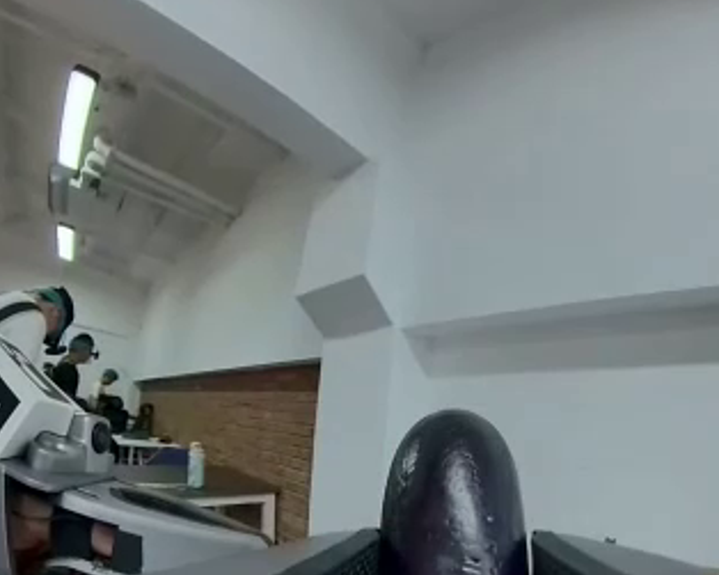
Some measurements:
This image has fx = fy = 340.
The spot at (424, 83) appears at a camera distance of 1.75 meters.
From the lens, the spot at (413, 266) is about 1.30 meters away.
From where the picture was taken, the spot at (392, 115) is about 1.63 meters away.
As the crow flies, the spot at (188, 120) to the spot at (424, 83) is 2.05 meters.
